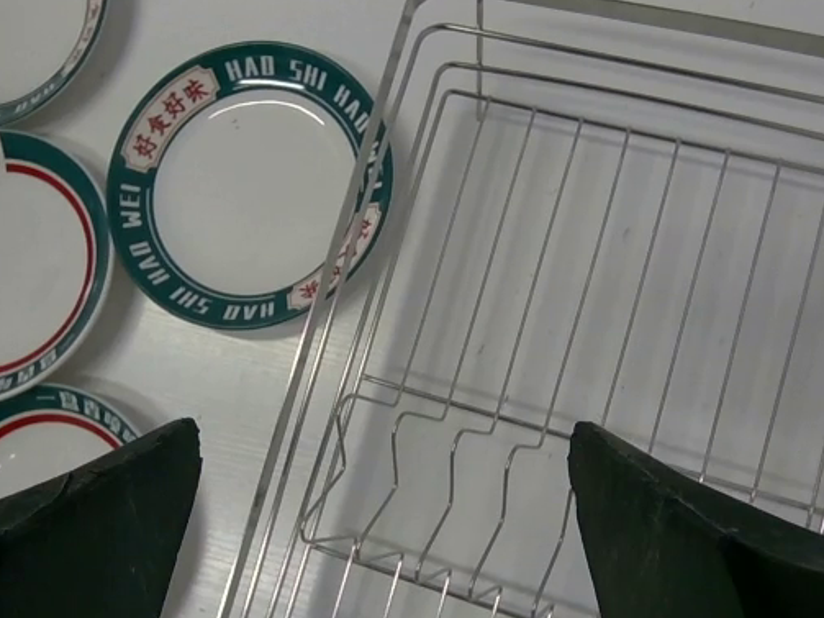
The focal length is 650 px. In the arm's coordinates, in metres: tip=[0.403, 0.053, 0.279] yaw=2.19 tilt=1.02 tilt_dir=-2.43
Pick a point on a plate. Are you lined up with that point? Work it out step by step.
Plate: at (236, 153)
Spot straight below the gripper: (462, 440)
Offset right in the image ≈ -0.153 m
Offset up in the image ≈ 0.197 m
Image right, in the arm's axes = (cos(yaw), sin(yaw)) = (cos(2.19), sin(2.19)) = (-0.580, 0.814)
Image up, in the arm's axes = (-sin(yaw), cos(yaw)) = (-0.814, -0.580)
Move = offset right · image right + offset up · image up = -0.153 · (-0.580, 0.814) + 0.197 · (-0.814, -0.580) = (-0.072, -0.239) m
New position = tip + move = (0.403, 0.053) + (-0.072, -0.239) = (0.331, -0.186) m
Length of the move = √((-0.072)² + (-0.239)²) = 0.250 m
Lined up (within 0.02 m)? 0.250 ≥ 0.02, so no
